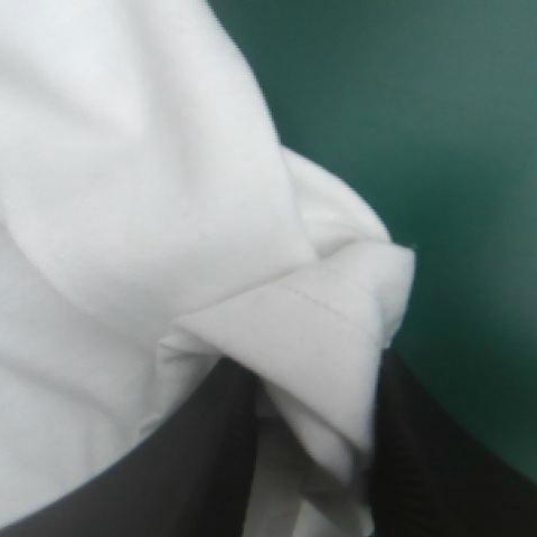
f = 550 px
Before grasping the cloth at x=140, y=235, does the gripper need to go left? yes
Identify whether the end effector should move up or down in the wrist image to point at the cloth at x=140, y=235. up
